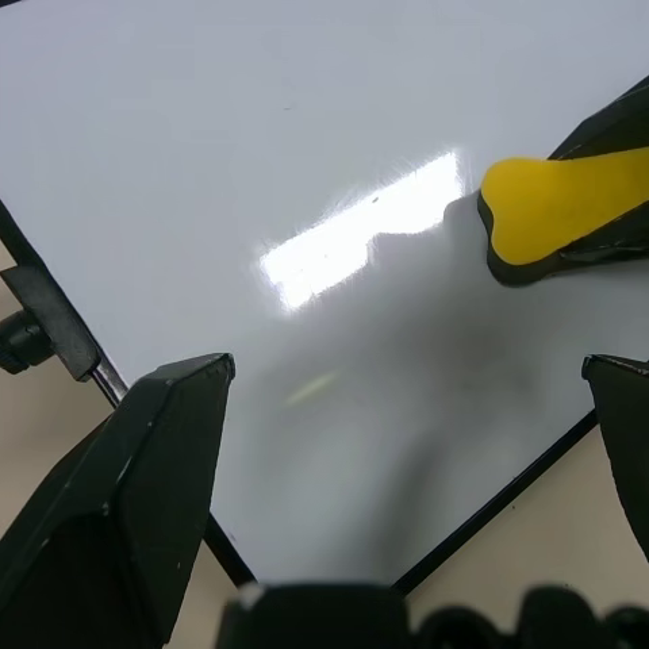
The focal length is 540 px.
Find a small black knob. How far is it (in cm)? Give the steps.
Location: (18, 345)
Edges: (1, 320), (31, 365)
Apparent size = sqrt((31 - 1)**2 + (365 - 320)**2) = 54 px
Actual size ~ 1.2 cm
Distance = focal length * actual size / apparent size = 540 * 1.2 / 54 = 12.0 cm
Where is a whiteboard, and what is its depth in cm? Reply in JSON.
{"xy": [242, 179], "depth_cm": 14.2}
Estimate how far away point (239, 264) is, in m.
0.138
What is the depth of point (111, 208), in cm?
13.0
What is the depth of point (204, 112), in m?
0.141
